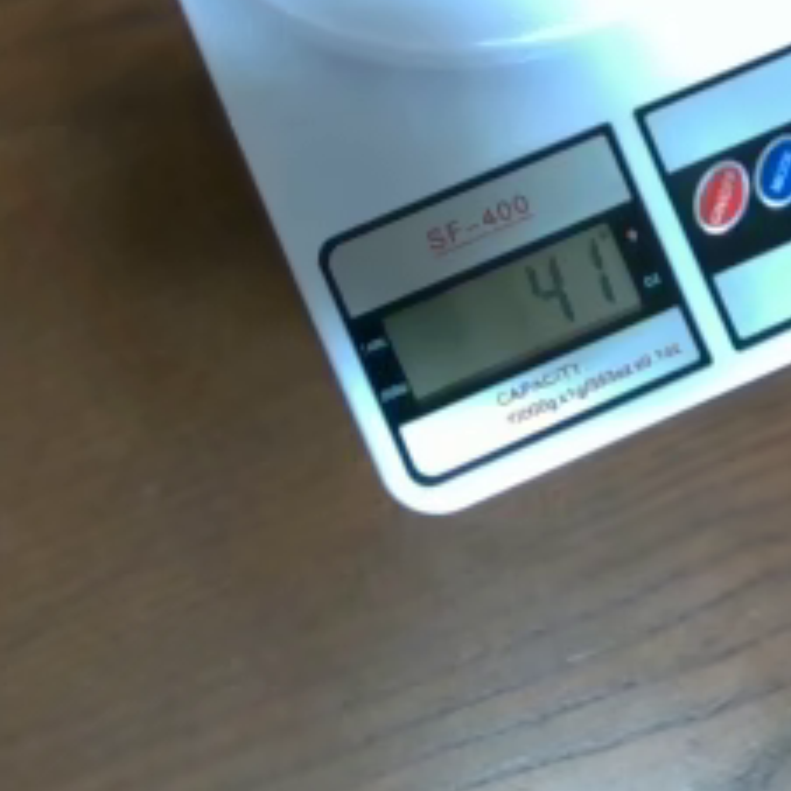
Answer down or up: on screen, which way is the display from the white scale at pixel [631, 155]?
Down.
In the robot's view, is the display narrower than 4 cm? (yes/no)
Yes.
